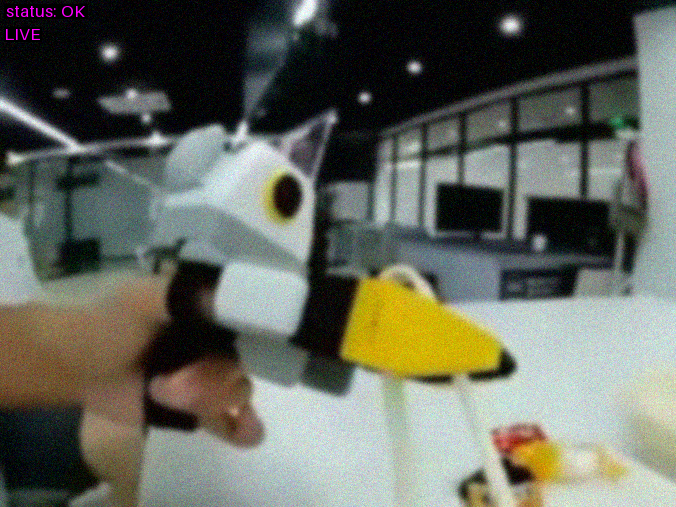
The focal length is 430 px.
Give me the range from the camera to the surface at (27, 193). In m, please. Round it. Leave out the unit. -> 4.8
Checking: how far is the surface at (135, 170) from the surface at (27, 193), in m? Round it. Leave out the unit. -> 1.7
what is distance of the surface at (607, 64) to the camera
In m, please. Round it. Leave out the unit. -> 3.1
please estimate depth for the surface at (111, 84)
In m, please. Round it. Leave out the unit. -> 4.2
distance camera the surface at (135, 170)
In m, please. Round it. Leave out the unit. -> 5.1
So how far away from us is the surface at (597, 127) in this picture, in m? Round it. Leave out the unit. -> 3.3
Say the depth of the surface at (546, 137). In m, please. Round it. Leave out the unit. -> 3.9
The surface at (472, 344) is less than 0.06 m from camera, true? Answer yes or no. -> No
